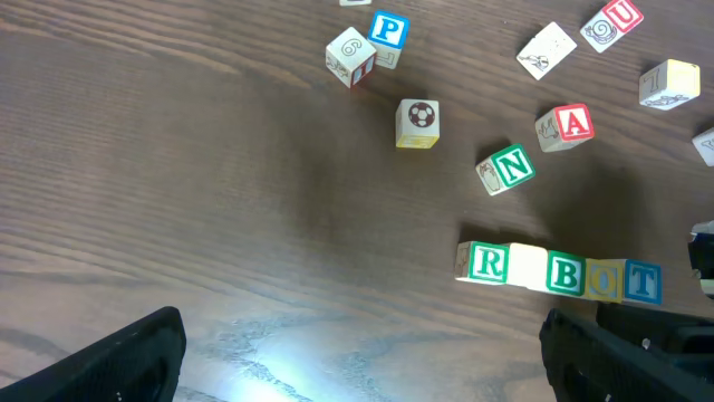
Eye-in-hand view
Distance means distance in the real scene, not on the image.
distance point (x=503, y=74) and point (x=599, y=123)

3.9 inches

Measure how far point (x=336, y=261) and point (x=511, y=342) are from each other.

6.0 inches

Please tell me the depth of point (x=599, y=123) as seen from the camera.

13.0 inches

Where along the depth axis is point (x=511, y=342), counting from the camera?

11.3 inches

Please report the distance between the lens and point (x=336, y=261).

11.3 inches

